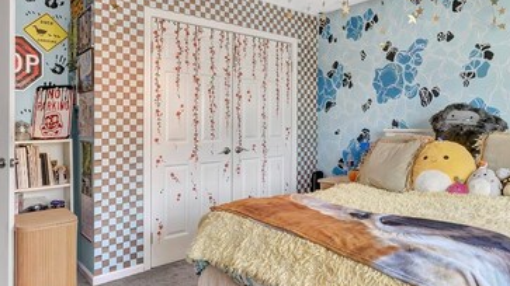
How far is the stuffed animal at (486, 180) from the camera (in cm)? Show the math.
Opposite edges: (466, 183), (501, 183)
Physical size ~ 23.2 cm
Size in the image = 501 - 466 = 35 px
Focal length ~ 370 px
Depth = focal length * physical size / size in the image = 370 * 23.2 / 35 = 245.3 cm
